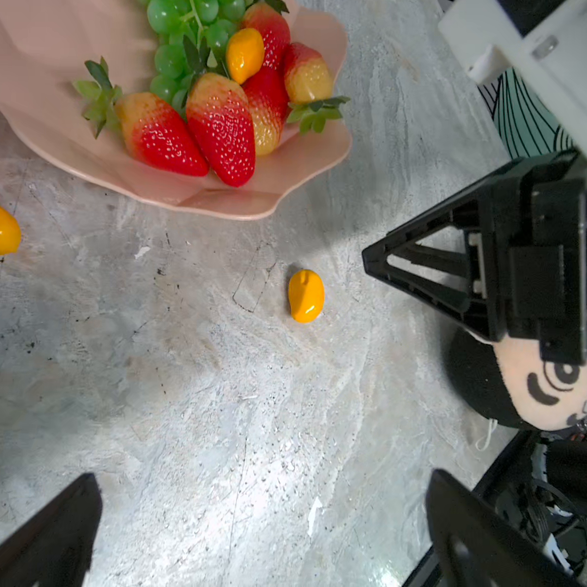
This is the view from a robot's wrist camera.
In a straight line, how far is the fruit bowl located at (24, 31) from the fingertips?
25.5 cm
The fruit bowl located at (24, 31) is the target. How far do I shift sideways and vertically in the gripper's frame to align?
13.4 cm left, 12.5 cm up
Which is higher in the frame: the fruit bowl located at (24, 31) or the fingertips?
the fruit bowl located at (24, 31)
